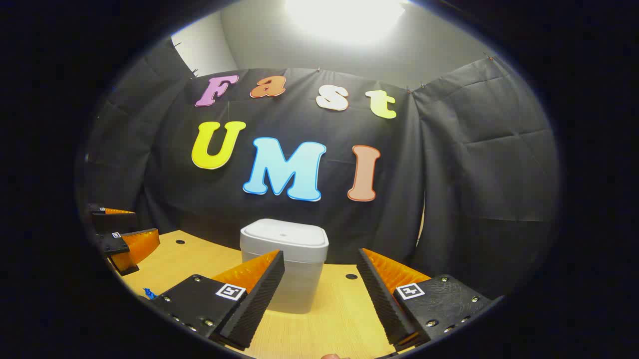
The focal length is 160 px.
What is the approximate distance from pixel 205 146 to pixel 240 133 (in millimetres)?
214

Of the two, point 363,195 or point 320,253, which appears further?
point 363,195

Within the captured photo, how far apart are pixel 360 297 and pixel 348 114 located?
93.3 cm

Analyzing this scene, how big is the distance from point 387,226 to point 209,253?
0.868 meters

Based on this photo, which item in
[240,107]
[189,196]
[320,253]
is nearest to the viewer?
[320,253]

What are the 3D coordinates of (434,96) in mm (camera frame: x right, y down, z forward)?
(679, -597, 630)

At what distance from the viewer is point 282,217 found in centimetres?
67.2

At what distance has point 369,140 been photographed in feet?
2.427

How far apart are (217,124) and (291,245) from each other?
2.594 feet

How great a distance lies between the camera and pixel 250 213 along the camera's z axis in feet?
2.151

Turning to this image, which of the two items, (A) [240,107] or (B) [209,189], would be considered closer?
(B) [209,189]

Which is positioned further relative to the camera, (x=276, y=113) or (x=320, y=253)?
(x=276, y=113)

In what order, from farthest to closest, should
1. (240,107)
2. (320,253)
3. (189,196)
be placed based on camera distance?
1. (240,107)
2. (189,196)
3. (320,253)

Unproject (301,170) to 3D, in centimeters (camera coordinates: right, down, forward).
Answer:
(-8.3, -6.4, 67.0)

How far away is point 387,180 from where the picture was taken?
0.752 metres

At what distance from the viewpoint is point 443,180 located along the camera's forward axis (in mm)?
574

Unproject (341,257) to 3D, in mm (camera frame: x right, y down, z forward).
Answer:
(100, 419, 720)

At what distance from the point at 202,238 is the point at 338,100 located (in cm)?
114.0

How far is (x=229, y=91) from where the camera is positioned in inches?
27.84

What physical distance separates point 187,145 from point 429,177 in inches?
50.42

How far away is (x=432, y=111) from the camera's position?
0.649 metres

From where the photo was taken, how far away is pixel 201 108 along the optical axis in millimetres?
659

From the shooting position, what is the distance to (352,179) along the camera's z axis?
0.716 m
